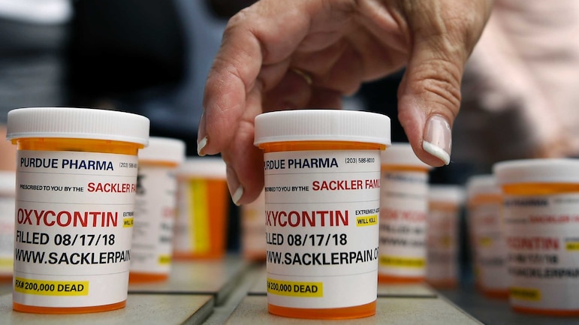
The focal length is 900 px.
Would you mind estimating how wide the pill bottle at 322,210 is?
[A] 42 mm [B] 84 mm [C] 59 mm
A
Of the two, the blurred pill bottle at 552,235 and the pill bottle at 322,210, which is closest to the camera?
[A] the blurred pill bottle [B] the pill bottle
B
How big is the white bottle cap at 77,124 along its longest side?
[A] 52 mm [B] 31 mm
A
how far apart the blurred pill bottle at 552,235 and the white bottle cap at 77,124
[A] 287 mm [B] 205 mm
B
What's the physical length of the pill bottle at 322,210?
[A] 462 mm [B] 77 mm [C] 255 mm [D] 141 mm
B
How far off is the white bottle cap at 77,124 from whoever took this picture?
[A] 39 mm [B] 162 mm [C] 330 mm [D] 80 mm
C
